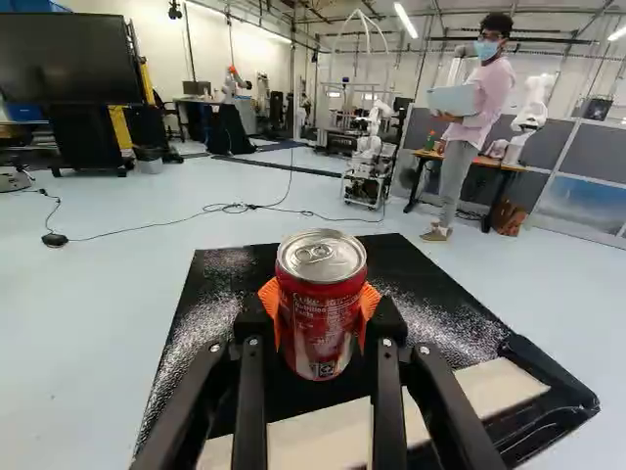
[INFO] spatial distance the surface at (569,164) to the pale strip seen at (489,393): 351.0 cm
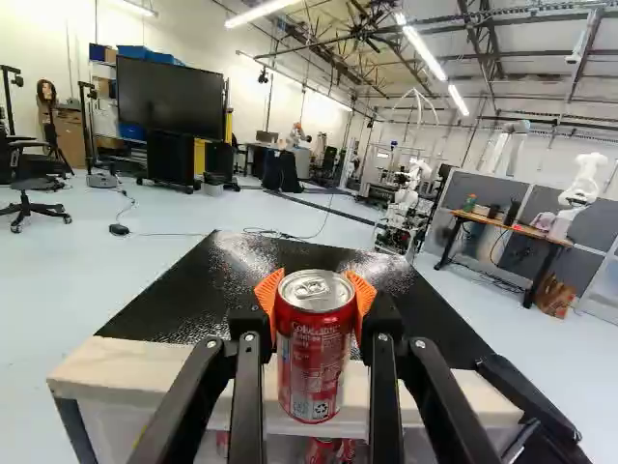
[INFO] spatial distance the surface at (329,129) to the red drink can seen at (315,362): 831.4 cm
